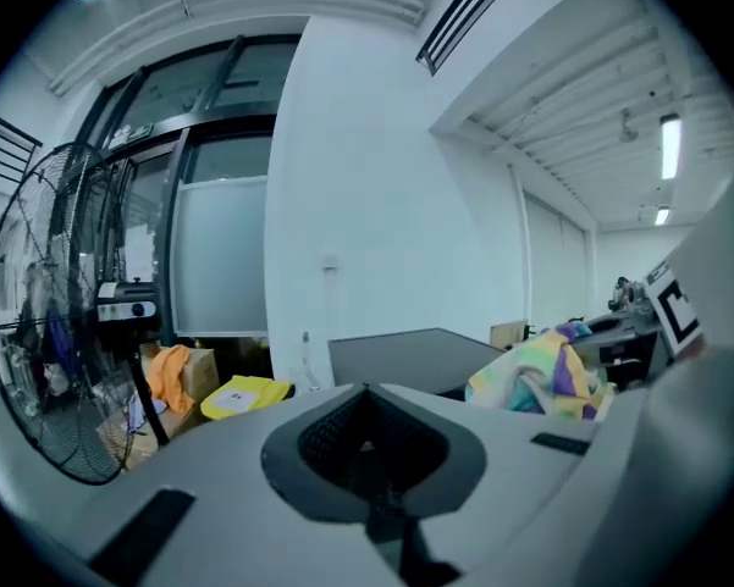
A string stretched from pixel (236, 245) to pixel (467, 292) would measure 1.789 m.
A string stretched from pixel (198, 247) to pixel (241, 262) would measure 0.403 m.
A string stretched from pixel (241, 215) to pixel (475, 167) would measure 2.012 m.
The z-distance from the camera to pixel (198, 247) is 1.095 m.
